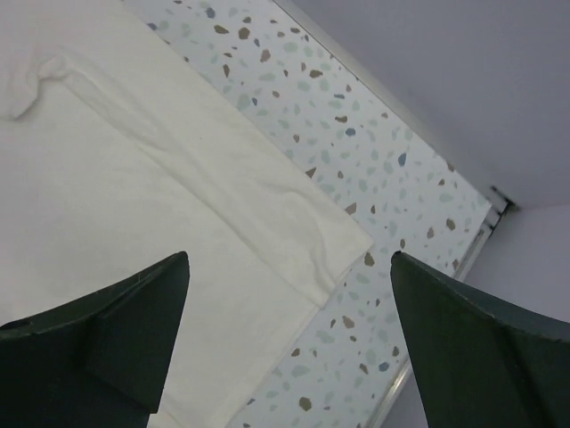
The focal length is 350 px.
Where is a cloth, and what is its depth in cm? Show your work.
Location: (131, 167)
Edge pixels: (28, 314), (216, 93)
Size in pixels = sqrt((216 - 28)**2 + (314 - 93)**2) = 290 px
True size ~ 33.2 cm
Depth = focal length * true size / size in pixels = 350 * 33.2 / 290 = 40.1 cm
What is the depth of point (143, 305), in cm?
10.4
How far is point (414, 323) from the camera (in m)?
0.122
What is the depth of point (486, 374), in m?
0.077
